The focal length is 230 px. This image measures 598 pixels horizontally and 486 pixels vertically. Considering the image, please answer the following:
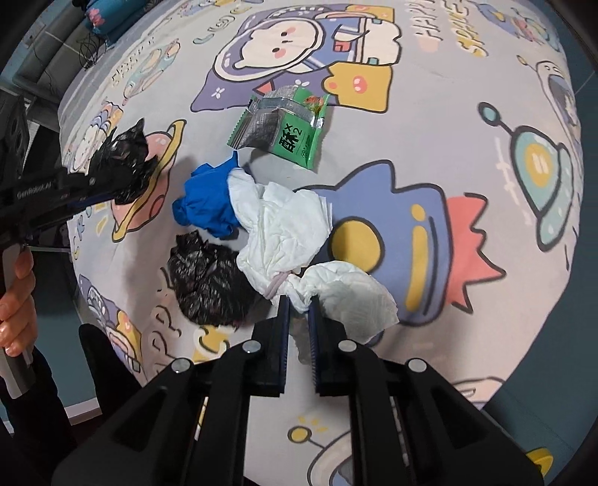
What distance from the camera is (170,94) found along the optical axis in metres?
0.265

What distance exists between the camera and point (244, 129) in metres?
0.178

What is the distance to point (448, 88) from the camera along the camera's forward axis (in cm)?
16.1

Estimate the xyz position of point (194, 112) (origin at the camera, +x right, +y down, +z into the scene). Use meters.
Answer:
(-0.136, -0.170, 0.241)

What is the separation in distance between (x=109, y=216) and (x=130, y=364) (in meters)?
0.222

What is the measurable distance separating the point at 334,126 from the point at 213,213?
5.22 inches

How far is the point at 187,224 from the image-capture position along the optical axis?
21.5 cm

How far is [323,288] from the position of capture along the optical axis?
120 millimetres

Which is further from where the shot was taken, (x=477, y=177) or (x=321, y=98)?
(x=321, y=98)

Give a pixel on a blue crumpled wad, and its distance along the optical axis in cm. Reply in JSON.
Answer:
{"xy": [206, 202], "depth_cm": 17.3}

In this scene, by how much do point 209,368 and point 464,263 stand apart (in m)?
0.187

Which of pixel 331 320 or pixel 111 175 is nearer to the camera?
pixel 331 320

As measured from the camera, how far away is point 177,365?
6.3cm

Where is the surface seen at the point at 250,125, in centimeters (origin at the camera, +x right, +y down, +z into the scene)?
(-4.1, -10.1, 17.5)

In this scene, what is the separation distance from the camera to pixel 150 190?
24.2 cm

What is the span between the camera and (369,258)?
173 millimetres

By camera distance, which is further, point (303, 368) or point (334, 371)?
point (303, 368)

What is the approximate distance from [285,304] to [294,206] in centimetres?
5.8
